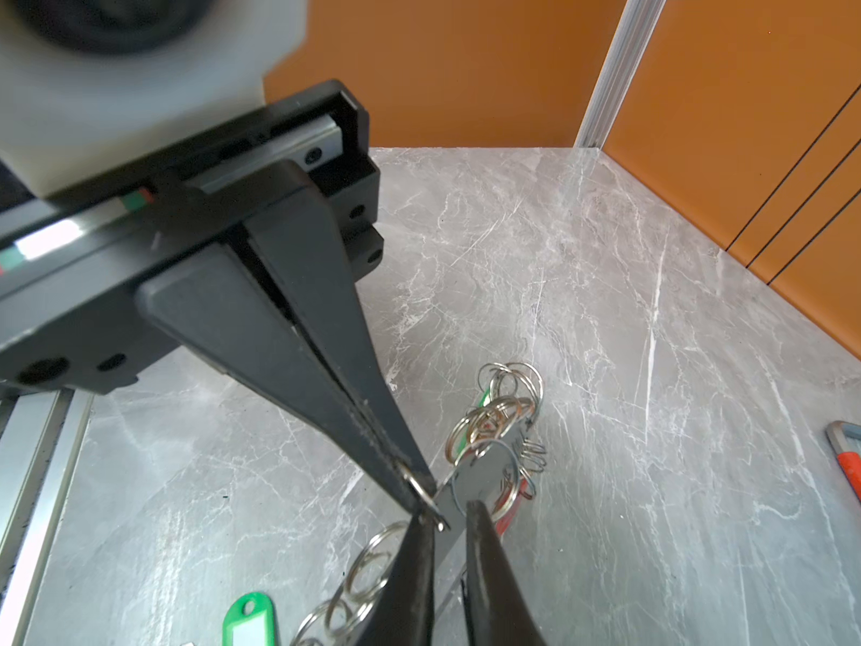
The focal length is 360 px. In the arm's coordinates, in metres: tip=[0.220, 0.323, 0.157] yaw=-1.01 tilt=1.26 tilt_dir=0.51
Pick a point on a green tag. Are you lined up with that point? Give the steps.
Green tag: at (251, 613)
Going straight down, the gripper lands at: (402, 614)
Error right in the picture ≈ -0.076 m
Error up in the picture ≈ -0.001 m
Picture right, in the arm's axes = (cos(yaw), sin(yaw)) = (cos(-1.01), sin(-1.01)) = (0.532, -0.847)
Picture up, in the arm's axes = (-sin(yaw), cos(yaw)) = (0.847, 0.532)
Move = error right × picture right + error up × picture up = -0.076 × (0.532, -0.847) + (-0.001) × (0.847, 0.532) = (-0.041, 0.064) m
Goal = tip + move = (0.220, 0.323) + (-0.041, 0.064) = (0.179, 0.387) m
Distance to move = √((-0.041)² + 0.064²) = 0.076 m
Lined up (within 0.02 m)? 0.076 ≥ 0.02, so no
